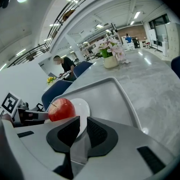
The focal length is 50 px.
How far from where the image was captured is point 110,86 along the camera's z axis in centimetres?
19.9

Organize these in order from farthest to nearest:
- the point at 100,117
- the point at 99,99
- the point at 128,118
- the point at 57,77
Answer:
the point at 57,77 → the point at 99,99 → the point at 100,117 → the point at 128,118

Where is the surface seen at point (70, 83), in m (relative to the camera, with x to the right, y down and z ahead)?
(-0.203, -0.073, 0.526)

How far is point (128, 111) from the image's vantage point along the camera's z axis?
0.357 feet

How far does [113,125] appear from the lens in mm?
68

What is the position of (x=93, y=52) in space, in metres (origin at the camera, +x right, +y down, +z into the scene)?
(0.193, -1.734, 2.184)

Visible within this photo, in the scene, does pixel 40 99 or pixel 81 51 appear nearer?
pixel 40 99

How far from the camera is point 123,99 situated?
0.139m

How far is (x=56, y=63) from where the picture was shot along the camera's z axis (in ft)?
3.870

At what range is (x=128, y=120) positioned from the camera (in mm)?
97

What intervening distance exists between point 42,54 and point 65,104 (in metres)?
4.799

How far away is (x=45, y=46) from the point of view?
8.603ft

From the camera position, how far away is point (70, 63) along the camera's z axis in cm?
129.5

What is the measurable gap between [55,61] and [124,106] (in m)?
1.650

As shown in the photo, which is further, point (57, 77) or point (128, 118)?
point (57, 77)

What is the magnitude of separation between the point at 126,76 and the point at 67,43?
5.103 metres

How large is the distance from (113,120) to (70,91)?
0.241 m

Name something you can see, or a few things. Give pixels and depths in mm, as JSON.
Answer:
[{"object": "apple", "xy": [61, 109], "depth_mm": 113}, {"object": "plate", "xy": [81, 107], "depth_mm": 173}]
